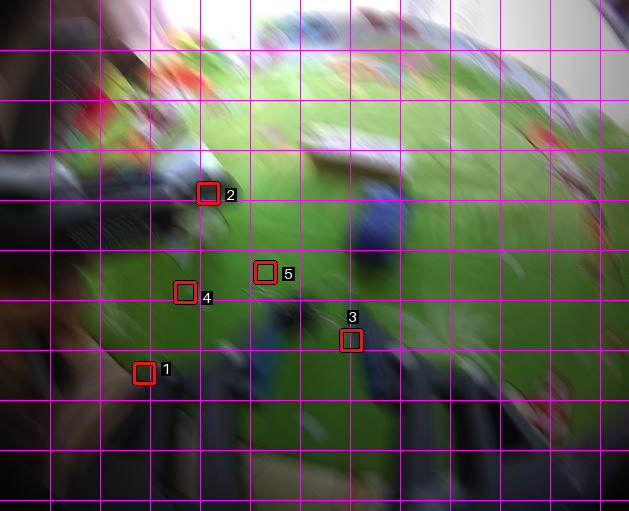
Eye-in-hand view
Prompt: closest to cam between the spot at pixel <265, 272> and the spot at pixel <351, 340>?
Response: The nearer one is the spot at pixel <351, 340>.

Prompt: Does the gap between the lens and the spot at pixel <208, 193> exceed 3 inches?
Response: yes

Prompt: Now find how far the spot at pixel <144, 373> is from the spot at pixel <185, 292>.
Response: Best guess: 2.9 inches.

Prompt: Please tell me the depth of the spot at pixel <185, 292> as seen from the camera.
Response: 6.0 inches from the camera.

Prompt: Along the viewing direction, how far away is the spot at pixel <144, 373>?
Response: Looks like 4.9 inches.

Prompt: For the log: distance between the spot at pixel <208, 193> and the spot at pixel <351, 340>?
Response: 4.6 inches

